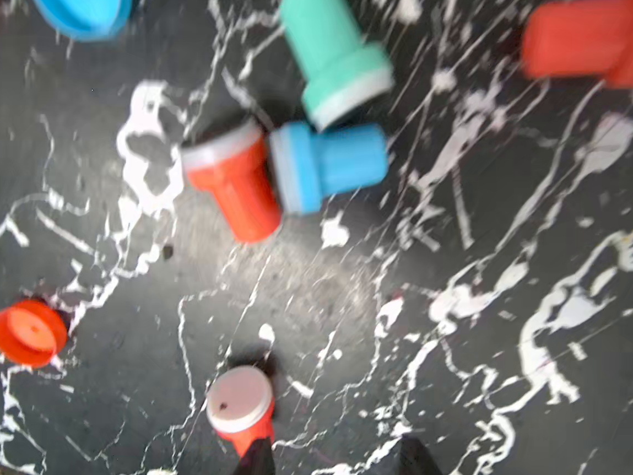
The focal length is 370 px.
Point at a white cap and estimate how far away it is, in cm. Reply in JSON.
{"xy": [239, 394], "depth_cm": 14.9}
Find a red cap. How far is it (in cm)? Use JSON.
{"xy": [30, 332], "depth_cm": 15.8}
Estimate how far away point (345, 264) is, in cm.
14.5
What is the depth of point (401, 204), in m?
0.136
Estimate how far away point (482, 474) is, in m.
0.184
